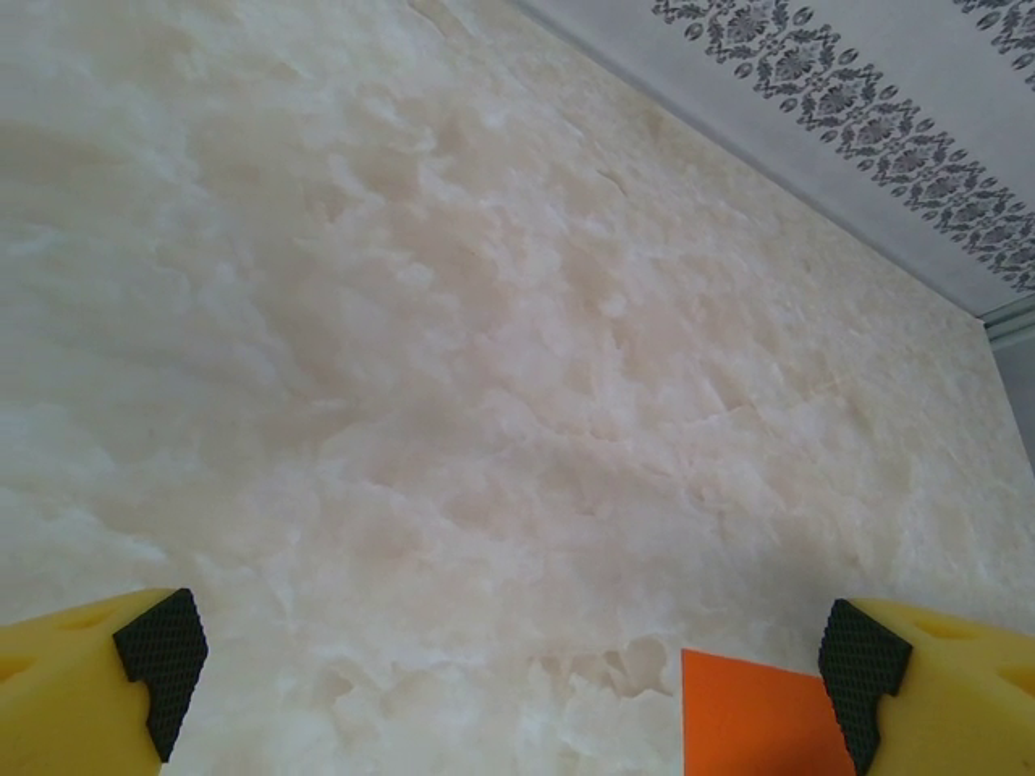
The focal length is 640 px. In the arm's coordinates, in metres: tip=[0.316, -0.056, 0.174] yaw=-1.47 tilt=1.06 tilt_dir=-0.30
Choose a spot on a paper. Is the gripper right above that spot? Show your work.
Paper: pixel (754, 720)
Spot straight below the gripper: (240, 675)
Offset right in the picture ~ 0.263 m
Offset up in the picture ~ -0.013 m
Picture right, in the arm's axes = (cos(yaw), sin(yaw)) = (cos(-1.47), sin(-1.47)) = (0.101, -0.995)
Picture up, in the arm's axes = (-sin(yaw), cos(yaw)) = (0.995, 0.101)
Move = offset right * picture right + offset up * picture up = 0.263 * (0.101, -0.995) + (-0.013) * (0.995, 0.101) = (0.014, -0.263) m
New position = tip + move = (0.316, -0.056) + (0.014, -0.263) = (0.330, -0.319) m
Length of the move = sqrt(0.014**2 + (-0.263)**2) = 0.263 m
Lined up (within 0.02 m)? 0.263 >= 0.02, so no
